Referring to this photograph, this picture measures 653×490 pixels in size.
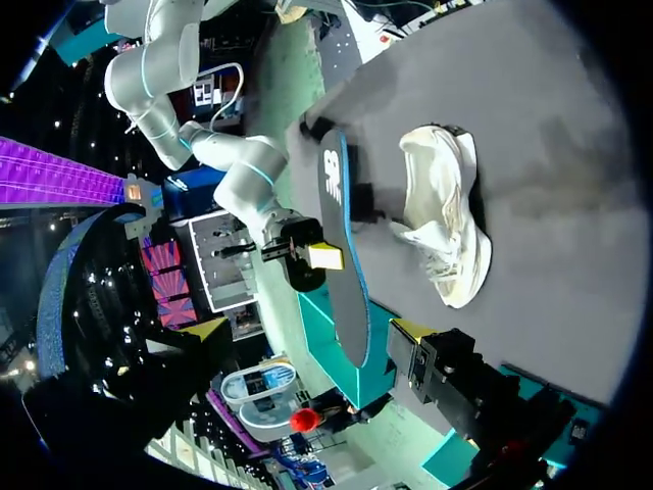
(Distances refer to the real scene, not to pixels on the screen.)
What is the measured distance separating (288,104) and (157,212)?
5.328 m

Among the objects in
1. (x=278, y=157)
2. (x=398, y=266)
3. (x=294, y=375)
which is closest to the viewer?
(x=278, y=157)

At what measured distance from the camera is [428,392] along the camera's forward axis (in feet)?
0.201

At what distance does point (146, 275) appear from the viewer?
17.151 feet

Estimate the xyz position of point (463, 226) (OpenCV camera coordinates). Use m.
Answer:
(0.187, -0.023, 0.233)

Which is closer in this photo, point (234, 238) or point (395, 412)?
point (395, 412)

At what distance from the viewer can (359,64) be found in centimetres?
123.3

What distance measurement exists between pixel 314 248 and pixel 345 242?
0.045m

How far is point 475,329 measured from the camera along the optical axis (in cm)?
30.2

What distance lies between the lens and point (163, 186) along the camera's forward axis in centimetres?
501.7

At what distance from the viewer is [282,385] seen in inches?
199.85

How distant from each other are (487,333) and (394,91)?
501 mm

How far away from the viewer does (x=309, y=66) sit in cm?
183.3

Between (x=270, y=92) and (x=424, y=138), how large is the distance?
383.3cm

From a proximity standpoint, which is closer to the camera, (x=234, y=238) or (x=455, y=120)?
(x=455, y=120)

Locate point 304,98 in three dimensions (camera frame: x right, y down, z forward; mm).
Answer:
(-166, -1701, 2111)

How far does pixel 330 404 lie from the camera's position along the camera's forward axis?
1.540 metres

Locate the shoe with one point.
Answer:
(444, 219)
